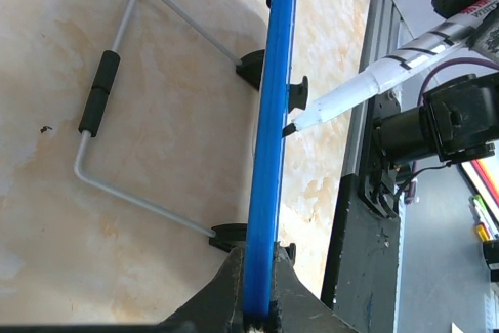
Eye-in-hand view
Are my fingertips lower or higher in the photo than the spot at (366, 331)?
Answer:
Higher
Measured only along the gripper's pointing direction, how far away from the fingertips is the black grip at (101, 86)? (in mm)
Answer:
115 millimetres
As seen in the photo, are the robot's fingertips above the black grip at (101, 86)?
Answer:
No
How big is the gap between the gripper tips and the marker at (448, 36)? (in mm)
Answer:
96 millimetres
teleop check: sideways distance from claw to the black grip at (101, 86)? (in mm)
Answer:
Left: 89 millimetres
